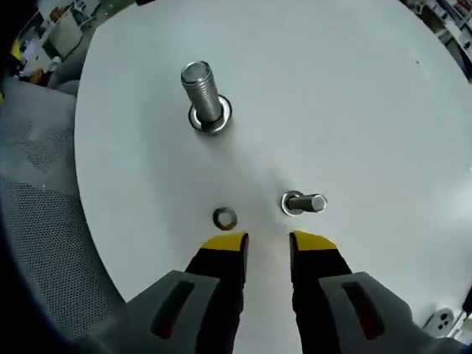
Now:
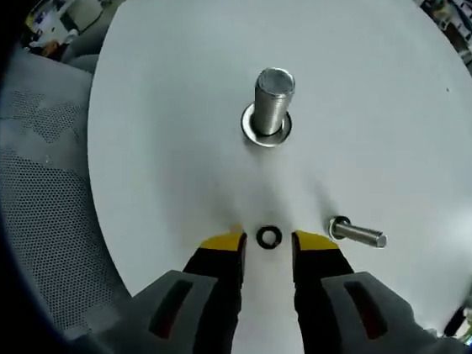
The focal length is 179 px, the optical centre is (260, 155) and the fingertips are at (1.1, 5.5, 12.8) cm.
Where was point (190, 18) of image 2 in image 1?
[158, 34]
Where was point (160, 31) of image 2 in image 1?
[133, 50]
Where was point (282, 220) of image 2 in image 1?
[239, 203]
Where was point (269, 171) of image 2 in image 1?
[221, 156]
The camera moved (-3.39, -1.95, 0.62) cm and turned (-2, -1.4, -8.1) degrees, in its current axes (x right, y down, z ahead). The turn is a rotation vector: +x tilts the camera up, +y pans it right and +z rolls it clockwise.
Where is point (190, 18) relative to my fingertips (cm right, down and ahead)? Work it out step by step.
Match in image 1: (158, 34)
Lens distortion: too large to triangulate
Estimated depth ~ 17.5 cm
Right of the camera ~ -9.5 cm
Down from the camera ~ -18.6 cm
Offset = (right, down, depth) - fingertips = (-9.5, -18.6, 17.5) - (1.1, 5.5, 12.8) = (-10.6, -24.1, 4.7) cm
Between the fingers? no
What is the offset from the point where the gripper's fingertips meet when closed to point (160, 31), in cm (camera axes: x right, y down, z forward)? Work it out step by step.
Match in image 1: (133, 50)
Lens distortion: too large to triangulate
Estimated depth ~ 16.8 cm
Right of the camera ~ -13.4 cm
Down from the camera ~ -16.6 cm
Offset = (right, down, depth) - fingertips = (-13.4, -16.6, 16.8) - (1.1, 5.5, 12.8) = (-14.5, -22.1, 4.0) cm
Between the fingers? no
